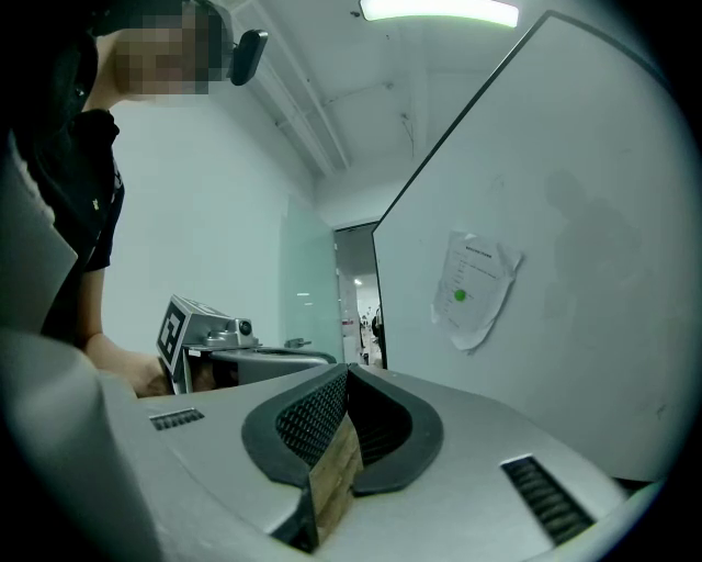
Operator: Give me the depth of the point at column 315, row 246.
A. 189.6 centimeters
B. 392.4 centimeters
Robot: A
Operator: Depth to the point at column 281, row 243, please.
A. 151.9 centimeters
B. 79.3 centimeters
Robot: A
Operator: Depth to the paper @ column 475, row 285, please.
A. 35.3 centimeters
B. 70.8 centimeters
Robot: A
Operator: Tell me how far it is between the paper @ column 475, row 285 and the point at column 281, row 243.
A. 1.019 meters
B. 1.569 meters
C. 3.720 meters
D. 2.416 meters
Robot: B
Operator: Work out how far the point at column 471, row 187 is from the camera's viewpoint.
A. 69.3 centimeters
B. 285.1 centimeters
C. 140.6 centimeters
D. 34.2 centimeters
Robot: D
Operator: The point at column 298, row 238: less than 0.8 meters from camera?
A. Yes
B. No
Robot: B
